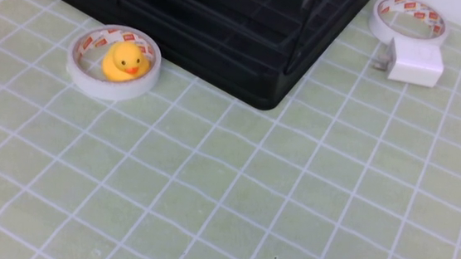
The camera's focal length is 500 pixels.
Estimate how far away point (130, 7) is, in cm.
54.1
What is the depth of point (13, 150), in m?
0.452
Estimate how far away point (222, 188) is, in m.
0.454
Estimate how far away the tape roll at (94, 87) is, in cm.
49.5
